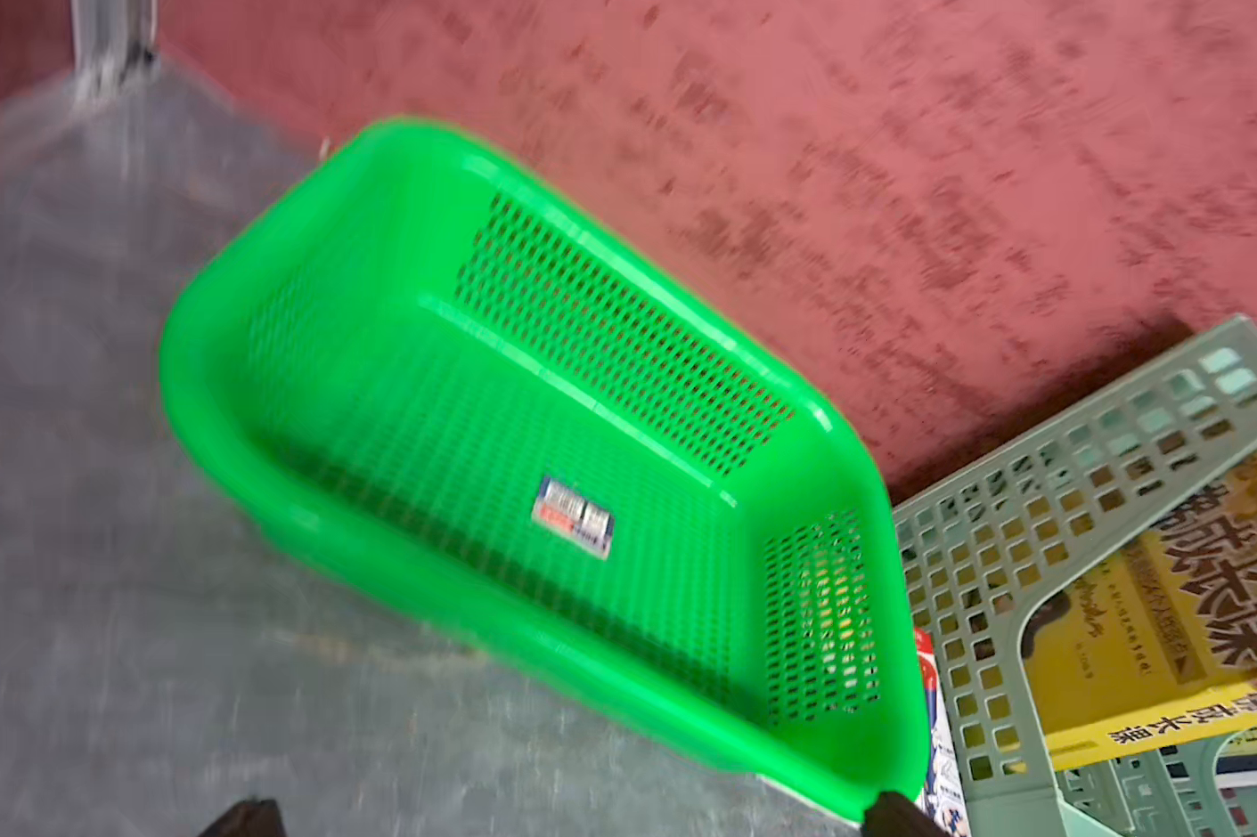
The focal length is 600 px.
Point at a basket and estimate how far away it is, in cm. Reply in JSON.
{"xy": [477, 412], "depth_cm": 38.5}
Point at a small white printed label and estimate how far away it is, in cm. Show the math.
Pixel: (566, 513)
Edge pixels: (537, 495), (611, 538)
Apparent size = sqrt((611 - 537)^2 + (538 - 495)^2) = 86 px
Actual size: about 5.5 cm
Distance from the camera = focal length * actual size / apparent size = 600 * 5.5 / 86 = 38.4 cm
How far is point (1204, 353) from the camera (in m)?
0.400
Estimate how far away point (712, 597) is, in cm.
41.4
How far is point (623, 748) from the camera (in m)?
0.323
